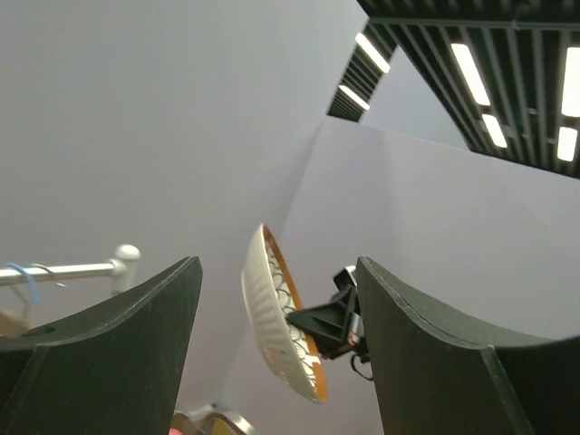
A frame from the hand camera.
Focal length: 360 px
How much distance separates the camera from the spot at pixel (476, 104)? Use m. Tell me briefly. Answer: About 3.937 m from the camera.
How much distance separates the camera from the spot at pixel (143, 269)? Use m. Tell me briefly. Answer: About 0.759 m from the camera.
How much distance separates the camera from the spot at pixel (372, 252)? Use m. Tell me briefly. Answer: About 0.883 m from the camera.
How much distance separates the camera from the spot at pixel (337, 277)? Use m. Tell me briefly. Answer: About 0.598 m from the camera.
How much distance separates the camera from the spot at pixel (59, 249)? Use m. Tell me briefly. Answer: About 0.618 m from the camera.
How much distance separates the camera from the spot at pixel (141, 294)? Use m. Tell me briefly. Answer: About 0.102 m from the camera.
